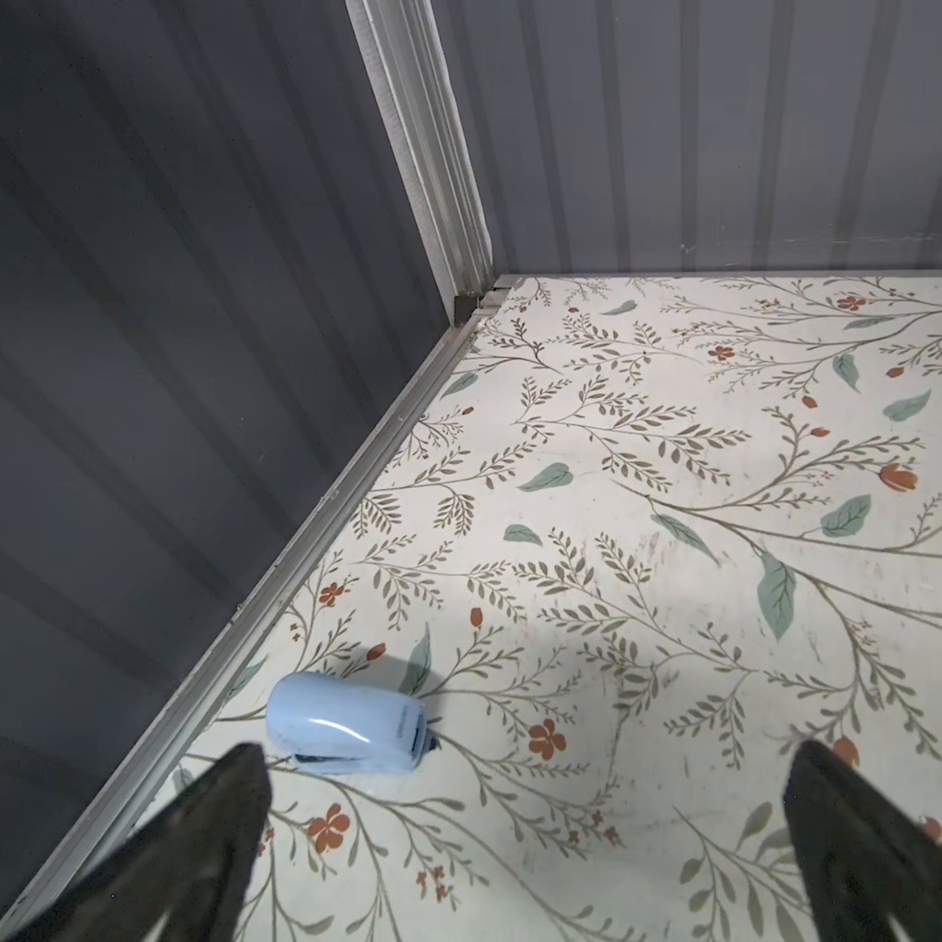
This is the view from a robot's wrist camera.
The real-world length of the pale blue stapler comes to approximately 6.8 centimeters.
